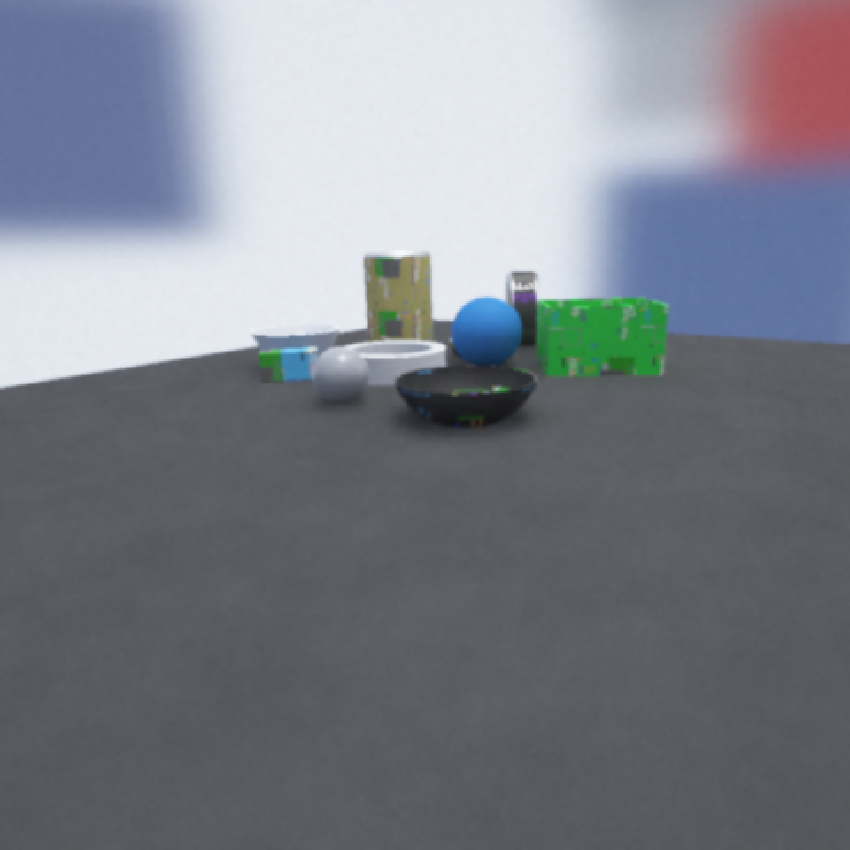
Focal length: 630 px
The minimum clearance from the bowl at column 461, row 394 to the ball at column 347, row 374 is 1.4 inches.
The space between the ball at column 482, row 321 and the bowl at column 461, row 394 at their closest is 4.1 inches.
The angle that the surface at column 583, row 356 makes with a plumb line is 0°.
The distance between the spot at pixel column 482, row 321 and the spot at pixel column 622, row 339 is 4.9 inches.
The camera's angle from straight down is 74°.
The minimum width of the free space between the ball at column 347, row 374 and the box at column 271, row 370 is 3.2 inches.
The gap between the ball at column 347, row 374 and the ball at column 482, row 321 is 5.0 inches.
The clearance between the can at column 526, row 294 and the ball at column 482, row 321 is 2.4 inches.
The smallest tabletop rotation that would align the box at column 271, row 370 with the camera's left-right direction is 11°.
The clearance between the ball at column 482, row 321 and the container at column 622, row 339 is 0.7 inches.
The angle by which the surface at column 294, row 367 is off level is 90°.
